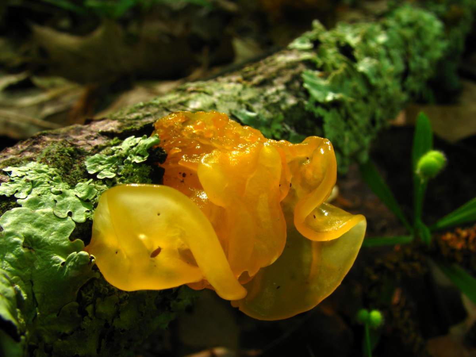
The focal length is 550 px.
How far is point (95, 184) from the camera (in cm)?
6.7
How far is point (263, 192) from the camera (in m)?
0.07
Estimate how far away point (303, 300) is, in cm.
6.7
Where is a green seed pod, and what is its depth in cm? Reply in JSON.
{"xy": [430, 164], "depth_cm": 8.9}
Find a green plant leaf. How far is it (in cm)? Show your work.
Position in the image: (416, 154)
Opposite edges: (415, 224), (423, 112)
Span in the image = sqrt((423 - 415)^2 + (224 - 112)^2) = 112 px
True span ≈ 2.0 cm
Depth = focal length * true span / span in the image = 550 * 2.0 / 112 = 9.8 cm
